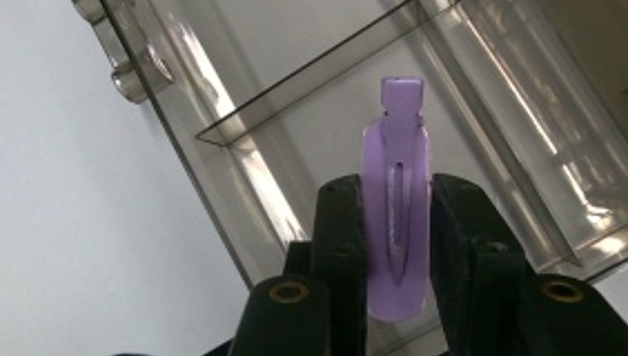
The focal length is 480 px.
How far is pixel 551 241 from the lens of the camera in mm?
118

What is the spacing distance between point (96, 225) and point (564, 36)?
14.1 centimetres

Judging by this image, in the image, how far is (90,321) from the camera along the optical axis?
0.484 feet

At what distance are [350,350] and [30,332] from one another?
12.0 centimetres

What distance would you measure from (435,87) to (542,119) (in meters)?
0.029

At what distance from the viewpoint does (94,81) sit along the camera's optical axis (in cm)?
15.2

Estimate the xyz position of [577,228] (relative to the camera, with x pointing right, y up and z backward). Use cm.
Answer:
(6.7, -1.3, -11.7)

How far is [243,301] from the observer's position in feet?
0.451

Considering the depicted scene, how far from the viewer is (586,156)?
117 millimetres

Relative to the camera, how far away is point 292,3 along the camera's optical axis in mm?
139

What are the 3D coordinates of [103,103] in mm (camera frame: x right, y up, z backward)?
(-62, 22, -151)

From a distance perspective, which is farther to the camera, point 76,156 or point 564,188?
point 76,156

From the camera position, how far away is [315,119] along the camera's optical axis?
5.31 inches

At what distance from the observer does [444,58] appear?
0.418 ft

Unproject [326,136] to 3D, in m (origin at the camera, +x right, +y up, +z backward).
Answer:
(0.004, 0.011, -0.134)

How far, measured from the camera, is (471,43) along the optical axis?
0.126m

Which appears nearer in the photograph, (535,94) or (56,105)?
(535,94)

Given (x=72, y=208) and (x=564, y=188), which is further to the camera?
(x=72, y=208)

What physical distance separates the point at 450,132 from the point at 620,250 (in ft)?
0.170

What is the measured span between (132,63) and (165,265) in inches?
2.28

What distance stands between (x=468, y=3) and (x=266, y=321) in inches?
4.01
